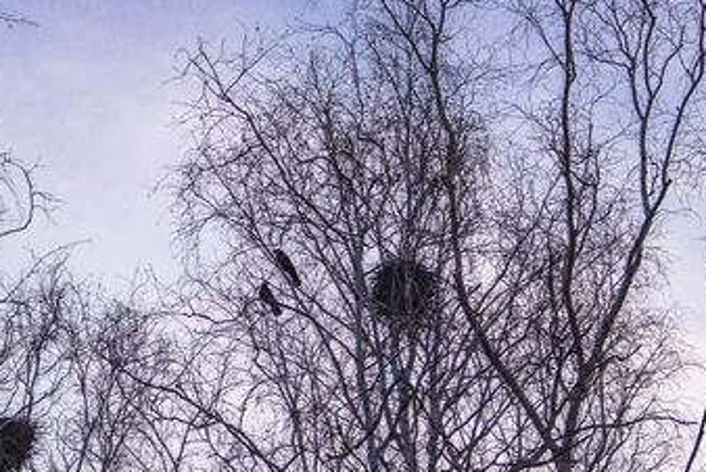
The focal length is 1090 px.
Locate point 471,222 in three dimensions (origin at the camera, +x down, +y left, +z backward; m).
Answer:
(-0.07, -0.59, -5.51)

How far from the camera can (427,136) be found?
17.5 ft

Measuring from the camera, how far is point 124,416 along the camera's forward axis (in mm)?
9056

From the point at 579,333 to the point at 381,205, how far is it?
3.46ft

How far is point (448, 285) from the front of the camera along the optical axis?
5073 millimetres

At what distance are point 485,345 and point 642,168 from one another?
199 cm

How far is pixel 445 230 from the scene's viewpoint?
5.23 metres

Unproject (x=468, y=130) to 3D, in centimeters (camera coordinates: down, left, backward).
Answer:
(-54, -59, -567)

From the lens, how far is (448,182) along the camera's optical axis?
4.26 metres

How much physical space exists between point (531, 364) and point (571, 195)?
2.58 feet

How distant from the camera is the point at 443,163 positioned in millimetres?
5281

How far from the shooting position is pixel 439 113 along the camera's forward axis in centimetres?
506

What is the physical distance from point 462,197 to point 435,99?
0.50 meters

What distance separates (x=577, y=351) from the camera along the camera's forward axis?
14.2 ft

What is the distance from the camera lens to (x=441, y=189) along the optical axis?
5229 millimetres

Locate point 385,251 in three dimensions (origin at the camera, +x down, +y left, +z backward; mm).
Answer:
(72, -146, -4980)

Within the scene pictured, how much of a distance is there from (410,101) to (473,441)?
2366 mm
